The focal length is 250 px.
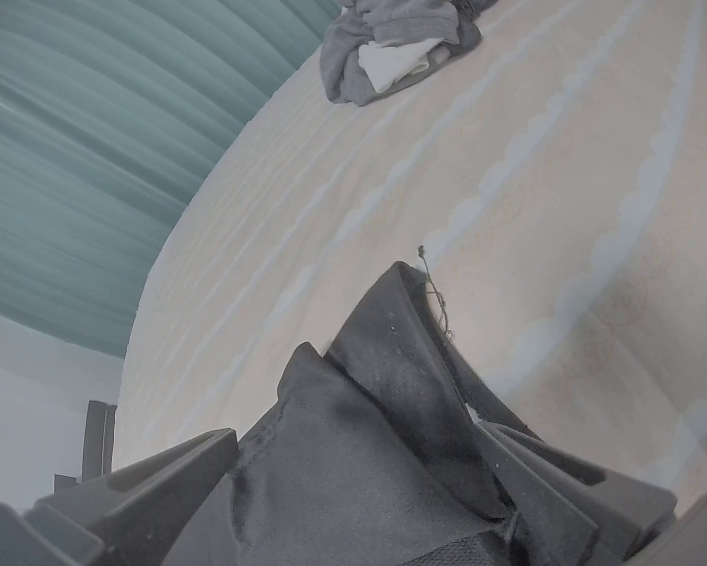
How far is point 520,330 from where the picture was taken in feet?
0.333

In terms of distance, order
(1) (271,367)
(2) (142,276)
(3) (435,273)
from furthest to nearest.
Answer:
(2) (142,276) → (1) (271,367) → (3) (435,273)

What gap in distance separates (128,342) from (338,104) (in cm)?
247.5

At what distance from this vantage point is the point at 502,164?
13.9 cm

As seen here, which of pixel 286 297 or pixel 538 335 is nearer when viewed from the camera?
pixel 538 335

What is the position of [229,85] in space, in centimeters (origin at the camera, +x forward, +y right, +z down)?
(104.9, -62.0, -101.8)

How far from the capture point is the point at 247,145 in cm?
66.7

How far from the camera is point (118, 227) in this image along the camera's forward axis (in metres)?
1.212

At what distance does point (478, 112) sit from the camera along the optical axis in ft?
0.553

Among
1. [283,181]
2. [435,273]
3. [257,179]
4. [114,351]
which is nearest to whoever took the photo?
[435,273]

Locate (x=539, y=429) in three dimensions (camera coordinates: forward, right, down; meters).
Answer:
(0.080, 0.076, 0.057)

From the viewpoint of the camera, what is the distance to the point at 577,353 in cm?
8.2

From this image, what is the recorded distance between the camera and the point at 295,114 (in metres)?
0.486

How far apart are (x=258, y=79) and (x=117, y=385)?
250.9 cm

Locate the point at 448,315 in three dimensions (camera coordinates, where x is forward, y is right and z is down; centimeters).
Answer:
(12.6, 4.9, 1.6)

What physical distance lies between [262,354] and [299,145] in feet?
1.047

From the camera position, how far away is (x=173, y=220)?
1358 mm

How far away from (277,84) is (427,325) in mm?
1541

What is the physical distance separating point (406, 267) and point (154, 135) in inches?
62.78

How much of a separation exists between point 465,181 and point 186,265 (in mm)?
607

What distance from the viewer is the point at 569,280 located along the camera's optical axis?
3.75 inches

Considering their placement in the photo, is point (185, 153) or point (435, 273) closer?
point (435, 273)
